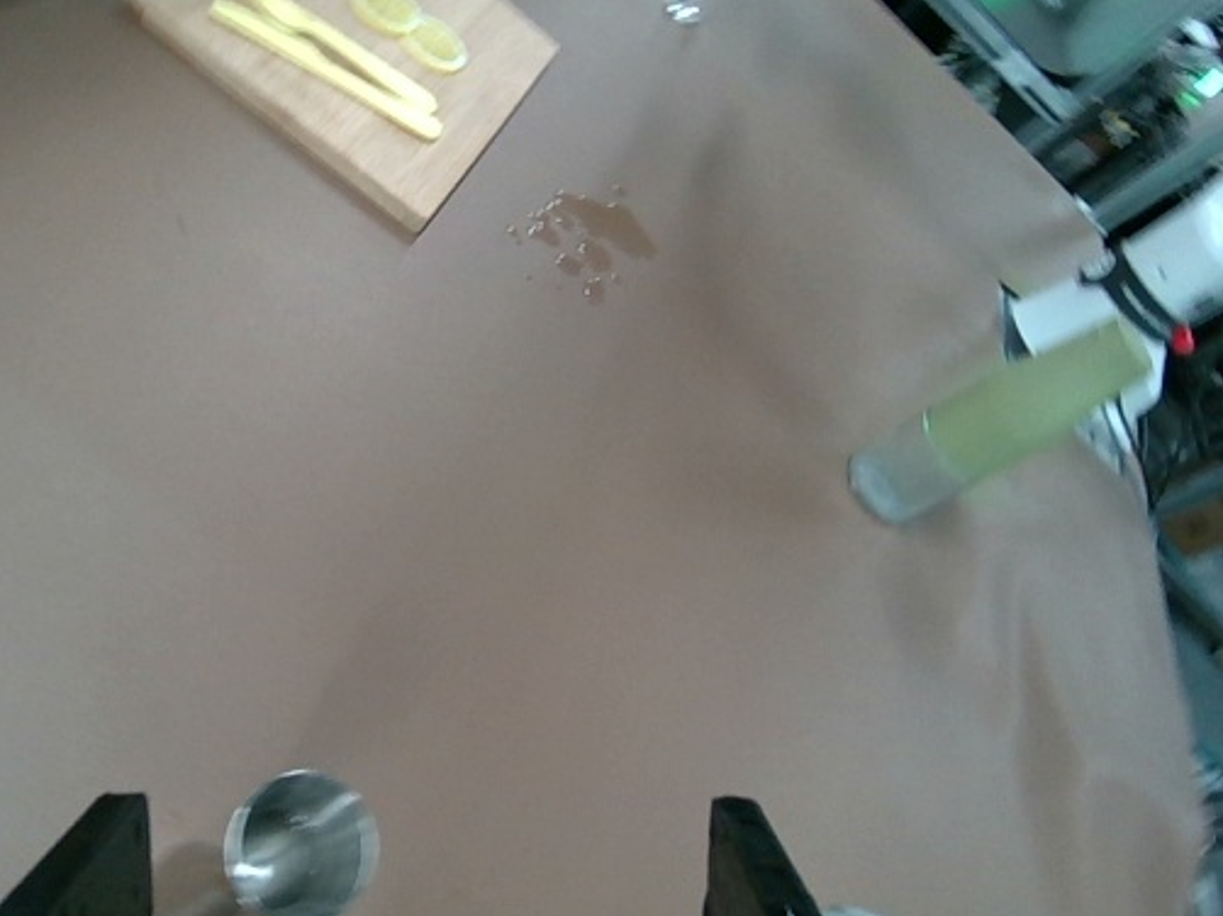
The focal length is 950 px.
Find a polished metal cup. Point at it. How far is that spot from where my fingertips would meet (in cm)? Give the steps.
Where the fingertips would meet: at (435, 813), depth ≈ 16.4 cm
Polished metal cup: at (303, 836), depth ≈ 32.5 cm
Forward = object depth - fingertip depth = 32.5 - 16.4 = 16.1 cm
Right of the fingertips ≈ -5.6 cm
Down from the fingertips ≈ 6.9 cm
Straight-line distance = √(forward² + right² + down²) = √(16.1² + (-5.6)² + 6.9²) = 18.4 cm
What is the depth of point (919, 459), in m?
0.759
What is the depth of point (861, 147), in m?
1.221
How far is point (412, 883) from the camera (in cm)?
43.2
